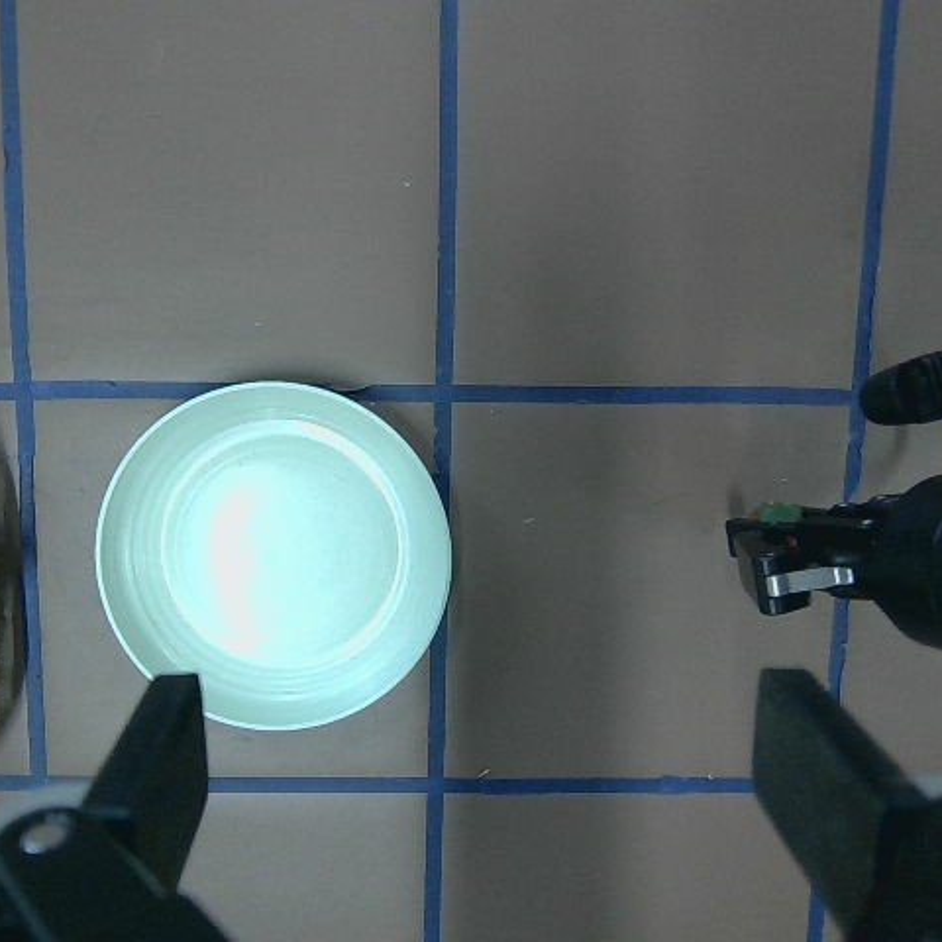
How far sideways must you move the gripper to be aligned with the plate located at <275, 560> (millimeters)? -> 98 mm to the left.
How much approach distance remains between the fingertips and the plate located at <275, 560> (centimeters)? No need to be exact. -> 35 cm.
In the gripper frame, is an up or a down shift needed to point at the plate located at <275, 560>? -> Down.
